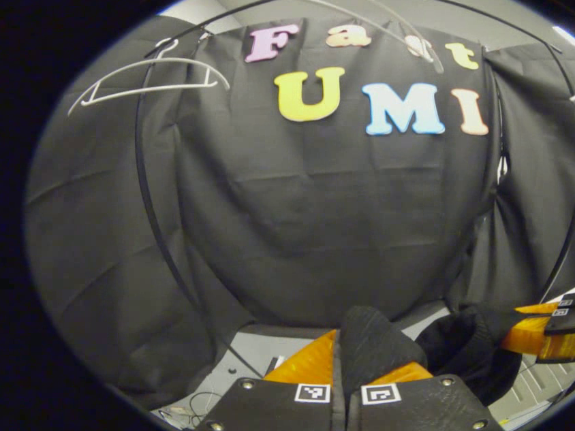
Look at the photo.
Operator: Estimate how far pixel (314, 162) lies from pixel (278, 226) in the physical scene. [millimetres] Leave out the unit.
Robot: 349
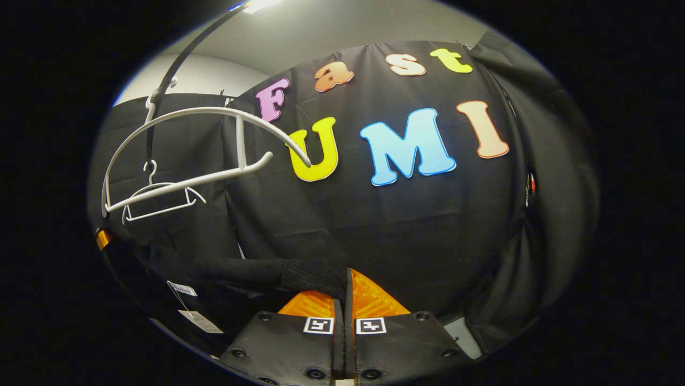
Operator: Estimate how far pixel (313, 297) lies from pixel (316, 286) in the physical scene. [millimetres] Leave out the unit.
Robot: 12
